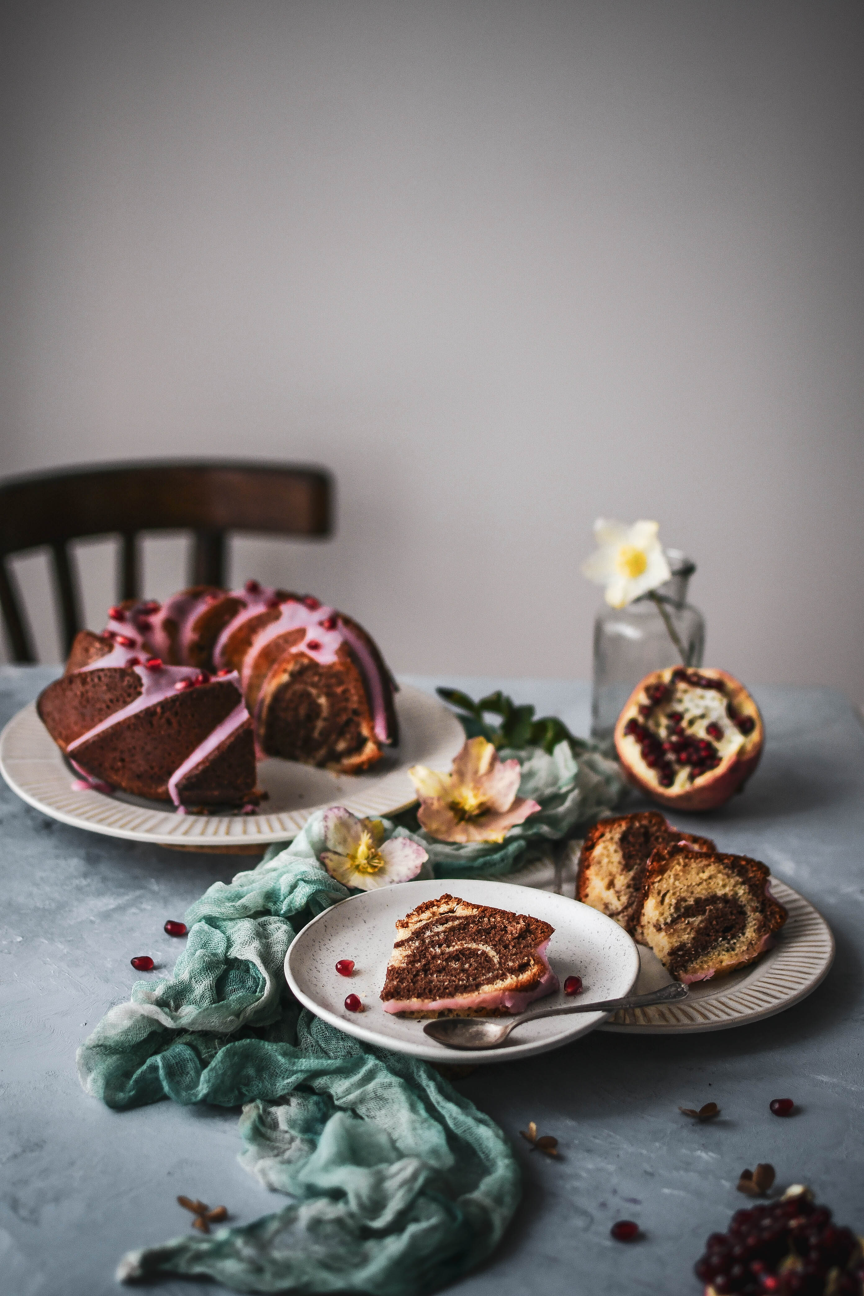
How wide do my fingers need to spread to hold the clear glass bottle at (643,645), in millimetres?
About 81 mm
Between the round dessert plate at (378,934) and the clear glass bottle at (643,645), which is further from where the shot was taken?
The clear glass bottle
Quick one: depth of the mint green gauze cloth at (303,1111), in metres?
About 0.752 m
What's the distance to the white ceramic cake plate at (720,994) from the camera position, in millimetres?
About 823 mm
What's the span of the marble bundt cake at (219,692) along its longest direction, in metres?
About 0.247 m
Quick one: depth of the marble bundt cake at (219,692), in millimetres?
About 1050 mm
